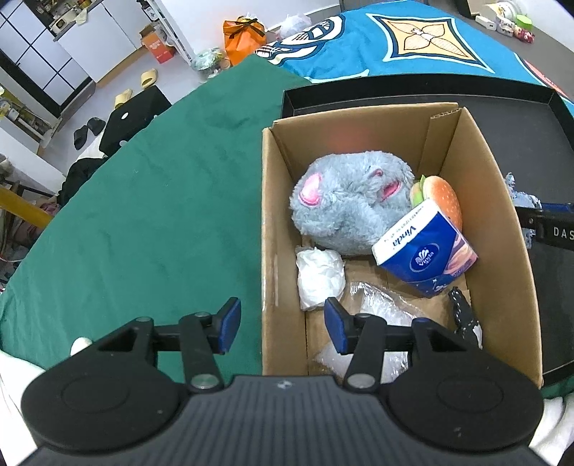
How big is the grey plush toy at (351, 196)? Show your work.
Real size ~ 6.8 cm
Edges: (313, 161), (387, 229)
Apparent size = sqrt((387 - 313)**2 + (229 - 161)**2) = 100 px
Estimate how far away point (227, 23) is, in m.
0.891
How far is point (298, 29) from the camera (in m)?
0.971
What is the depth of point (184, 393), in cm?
5.4
